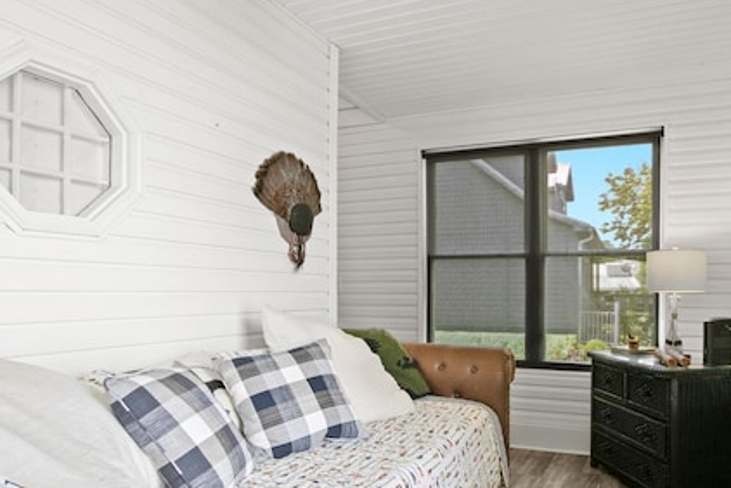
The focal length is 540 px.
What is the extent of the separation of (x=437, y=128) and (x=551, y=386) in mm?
2262

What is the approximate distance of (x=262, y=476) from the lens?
158 cm

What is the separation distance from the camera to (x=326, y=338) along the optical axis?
240 centimetres

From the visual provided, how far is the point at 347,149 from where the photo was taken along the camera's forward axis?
16.0ft

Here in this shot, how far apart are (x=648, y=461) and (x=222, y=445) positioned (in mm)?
2393

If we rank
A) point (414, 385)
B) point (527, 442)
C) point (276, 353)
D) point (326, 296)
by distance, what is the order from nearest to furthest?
1. point (276, 353)
2. point (414, 385)
3. point (326, 296)
4. point (527, 442)

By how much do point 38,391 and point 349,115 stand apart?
3.88 metres

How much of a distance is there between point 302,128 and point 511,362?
1685mm

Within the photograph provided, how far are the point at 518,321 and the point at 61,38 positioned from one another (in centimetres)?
336

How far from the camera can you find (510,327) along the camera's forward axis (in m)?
4.15

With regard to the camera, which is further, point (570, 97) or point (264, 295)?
point (570, 97)

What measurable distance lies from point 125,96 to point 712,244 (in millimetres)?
3454

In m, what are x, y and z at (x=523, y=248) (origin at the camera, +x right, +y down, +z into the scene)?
(1.26, 0.04, 4.13)

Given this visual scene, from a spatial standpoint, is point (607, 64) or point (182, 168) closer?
point (182, 168)

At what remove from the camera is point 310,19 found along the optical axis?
311 centimetres

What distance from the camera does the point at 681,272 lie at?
292 centimetres

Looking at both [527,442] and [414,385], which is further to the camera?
[527,442]

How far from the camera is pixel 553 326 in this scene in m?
3.98

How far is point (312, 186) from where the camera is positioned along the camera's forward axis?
3.10 m

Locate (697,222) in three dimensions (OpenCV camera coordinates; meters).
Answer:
(2.25, -0.15, 3.43)

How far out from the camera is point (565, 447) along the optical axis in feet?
12.2

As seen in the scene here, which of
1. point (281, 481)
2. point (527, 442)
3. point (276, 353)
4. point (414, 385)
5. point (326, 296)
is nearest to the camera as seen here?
point (281, 481)

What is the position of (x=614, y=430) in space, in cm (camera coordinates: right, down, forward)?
(154, 115, 309)
